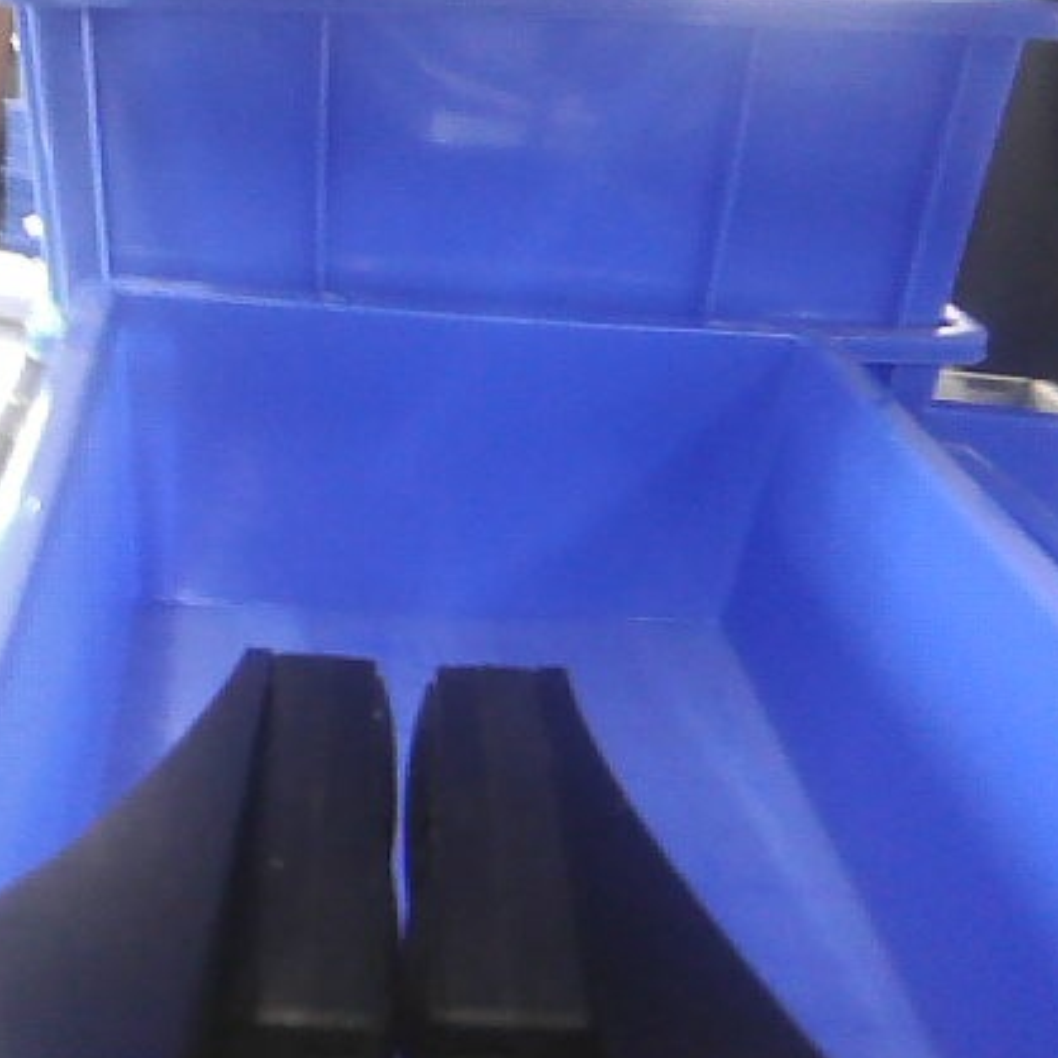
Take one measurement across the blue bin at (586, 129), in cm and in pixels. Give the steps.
Physical size ~ 43.6 cm
Edge pixels: (34, 110), (990, 143)
Apparent size = sqrt((990 - 34)**2 + (143 - 110)**2) = 957 px
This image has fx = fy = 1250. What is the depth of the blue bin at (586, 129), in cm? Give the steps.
Depth = focal length * physical size / apparent size = 1250 * 43.6 / 957 = 56.9 cm
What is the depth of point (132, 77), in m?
0.547
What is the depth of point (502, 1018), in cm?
7.1
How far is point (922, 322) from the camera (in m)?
0.631
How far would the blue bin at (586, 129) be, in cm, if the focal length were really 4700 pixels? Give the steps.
Depth = focal length * physical size / apparent size = 4700 * 43.6 / 957 = 214.1 cm
